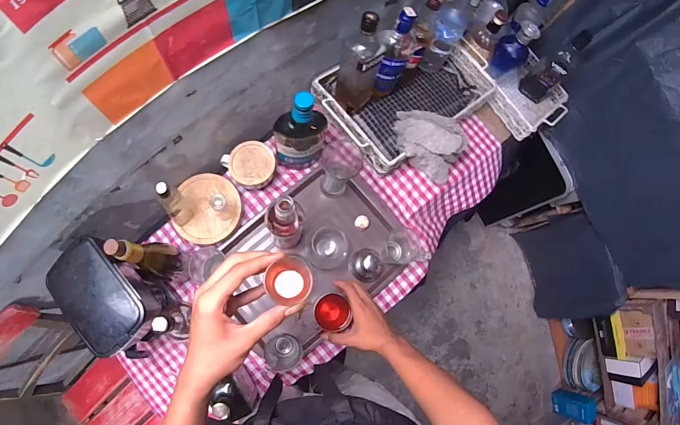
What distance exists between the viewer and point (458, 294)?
161.8cm

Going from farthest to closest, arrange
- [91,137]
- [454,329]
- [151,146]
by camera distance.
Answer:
[454,329] → [151,146] → [91,137]

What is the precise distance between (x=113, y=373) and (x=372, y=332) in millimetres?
847

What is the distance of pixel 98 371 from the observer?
89.4 cm

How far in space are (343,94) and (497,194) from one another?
1047 mm

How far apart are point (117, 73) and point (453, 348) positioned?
64.73 inches

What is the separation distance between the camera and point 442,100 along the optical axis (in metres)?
0.902

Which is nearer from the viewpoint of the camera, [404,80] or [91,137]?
[91,137]

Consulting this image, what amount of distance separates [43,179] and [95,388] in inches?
34.09

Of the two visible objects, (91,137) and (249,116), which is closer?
(91,137)

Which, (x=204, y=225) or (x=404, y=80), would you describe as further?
(x=404, y=80)

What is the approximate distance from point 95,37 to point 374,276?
0.710 metres

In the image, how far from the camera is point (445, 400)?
0.461 m

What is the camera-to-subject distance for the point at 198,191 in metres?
0.759

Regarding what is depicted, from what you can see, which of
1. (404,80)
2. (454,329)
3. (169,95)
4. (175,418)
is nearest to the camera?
(175,418)

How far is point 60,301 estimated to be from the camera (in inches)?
18.77

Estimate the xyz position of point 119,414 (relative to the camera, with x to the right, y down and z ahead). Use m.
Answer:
(-0.694, 0.638, 0.872)

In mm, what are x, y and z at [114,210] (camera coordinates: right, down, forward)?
(-445, -16, 628)

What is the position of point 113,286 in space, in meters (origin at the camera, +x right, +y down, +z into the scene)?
(-0.367, 0.114, 0.501)

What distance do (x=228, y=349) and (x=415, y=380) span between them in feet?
1.080

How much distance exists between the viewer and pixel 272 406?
1.593 feet

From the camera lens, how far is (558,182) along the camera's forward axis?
3.957 ft

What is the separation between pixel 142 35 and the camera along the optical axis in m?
0.352
